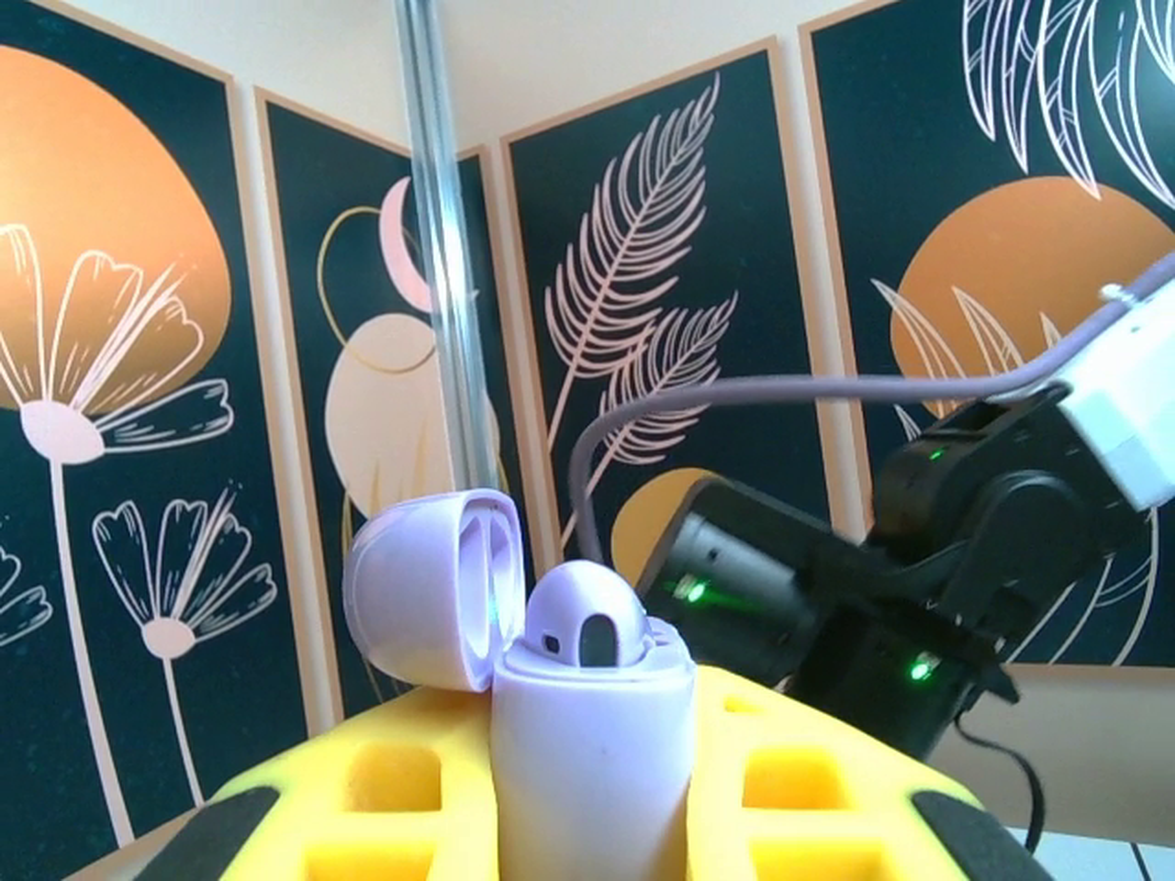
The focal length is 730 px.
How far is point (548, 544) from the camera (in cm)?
86.3
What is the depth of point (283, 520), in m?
0.662
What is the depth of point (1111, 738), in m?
0.612
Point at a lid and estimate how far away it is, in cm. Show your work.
Location: (434, 573)
Edge pixels: (434, 496), (434, 687)
Span in pixels = 687 - 496 = 191 px
Real span: about 2.2 cm
Distance from the camera = focal length * real span / span in pixels = 730 * 2.2 / 191 = 8.4 cm
